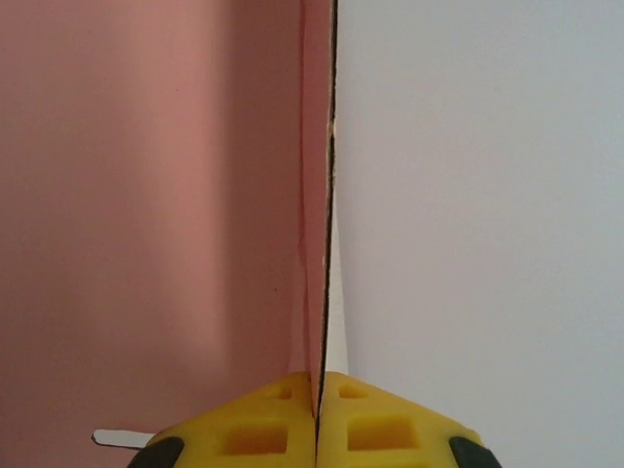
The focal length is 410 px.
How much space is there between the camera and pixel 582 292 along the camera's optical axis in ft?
1.449

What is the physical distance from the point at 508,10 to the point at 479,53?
0.046 m

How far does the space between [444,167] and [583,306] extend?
217mm

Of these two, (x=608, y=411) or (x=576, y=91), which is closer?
(x=576, y=91)

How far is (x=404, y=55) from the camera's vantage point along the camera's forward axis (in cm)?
45.6

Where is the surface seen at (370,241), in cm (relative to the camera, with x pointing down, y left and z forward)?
(0.9, -7.5, 52.1)

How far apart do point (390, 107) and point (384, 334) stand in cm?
28.9

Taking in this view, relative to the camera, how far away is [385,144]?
48.7 centimetres

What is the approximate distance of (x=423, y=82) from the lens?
0.455 meters

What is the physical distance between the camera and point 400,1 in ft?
1.459

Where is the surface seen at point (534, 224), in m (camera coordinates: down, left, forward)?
(-0.010, -0.244, 0.445)

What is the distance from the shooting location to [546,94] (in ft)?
1.356

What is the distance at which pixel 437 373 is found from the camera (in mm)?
527

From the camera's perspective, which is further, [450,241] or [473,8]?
[450,241]

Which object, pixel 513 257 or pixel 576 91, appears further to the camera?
pixel 513 257

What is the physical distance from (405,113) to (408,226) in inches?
5.29

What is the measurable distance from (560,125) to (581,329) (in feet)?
0.741

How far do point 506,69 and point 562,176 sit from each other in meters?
0.127

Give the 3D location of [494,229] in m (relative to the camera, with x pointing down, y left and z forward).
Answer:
(-0.005, -0.207, 0.462)

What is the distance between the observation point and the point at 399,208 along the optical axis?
499mm

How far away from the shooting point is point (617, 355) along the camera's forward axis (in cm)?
44.3
